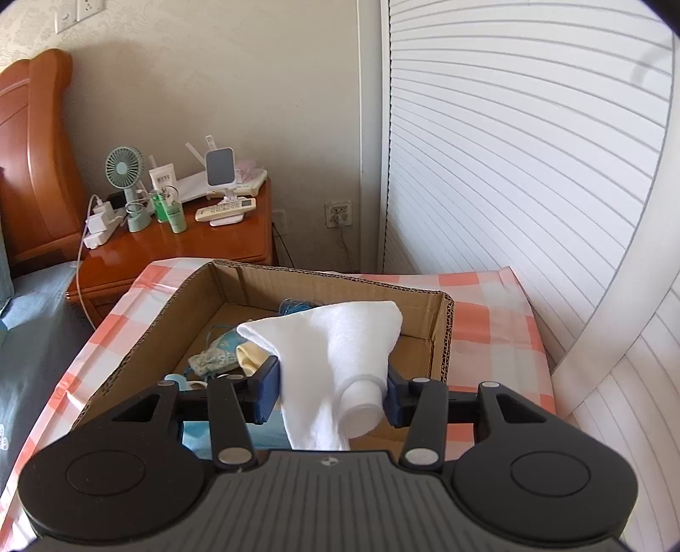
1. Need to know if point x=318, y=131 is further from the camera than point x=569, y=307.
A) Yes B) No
A) Yes
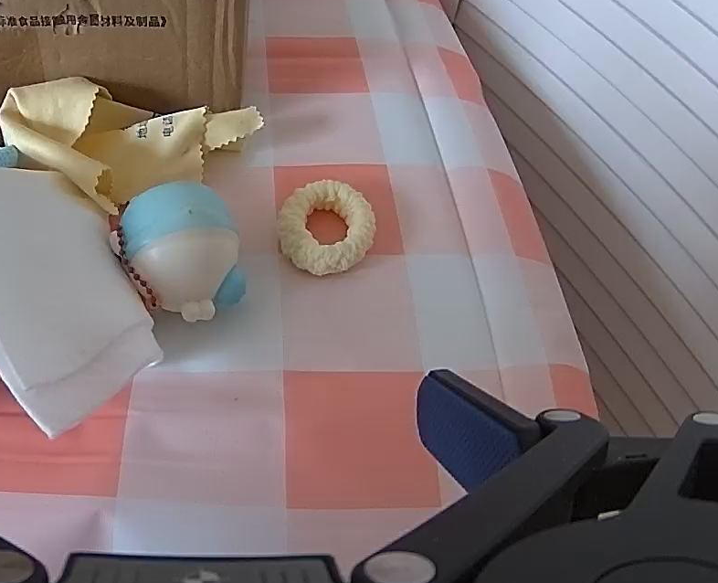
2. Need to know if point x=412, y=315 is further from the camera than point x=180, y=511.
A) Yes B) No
A) Yes
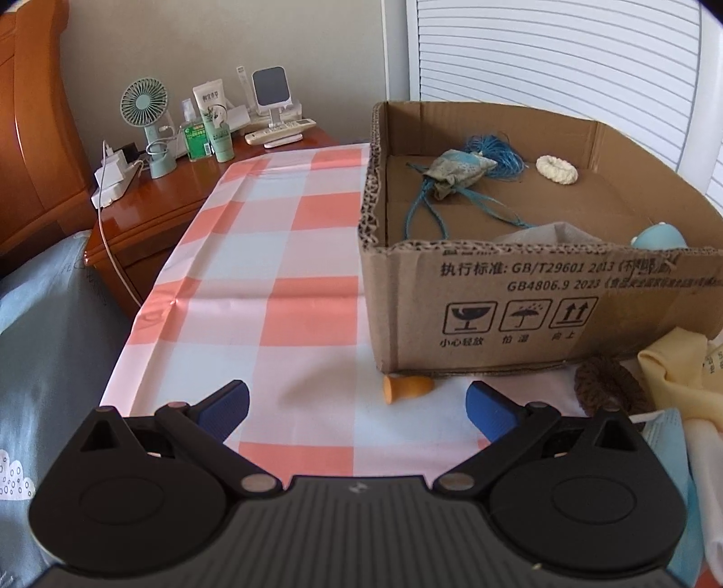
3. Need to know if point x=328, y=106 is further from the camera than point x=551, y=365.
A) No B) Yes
B) Yes
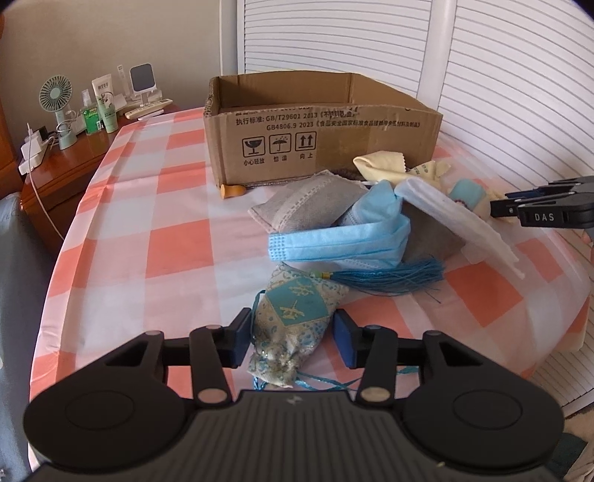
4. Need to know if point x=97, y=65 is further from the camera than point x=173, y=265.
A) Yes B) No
A) Yes
